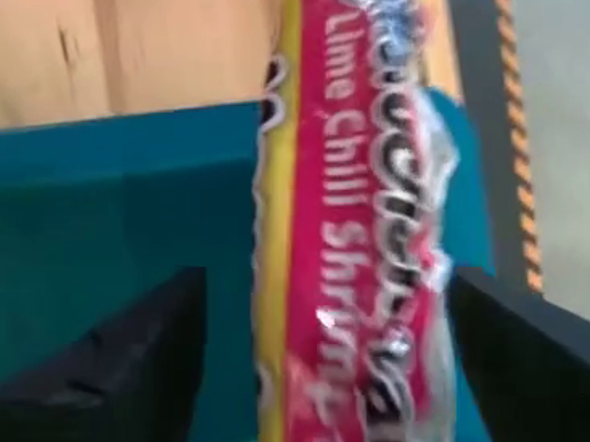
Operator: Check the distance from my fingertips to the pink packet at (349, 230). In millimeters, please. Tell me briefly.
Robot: The Euclidean distance from the gripper fingertips to the pink packet at (349, 230) is 25 millimeters.
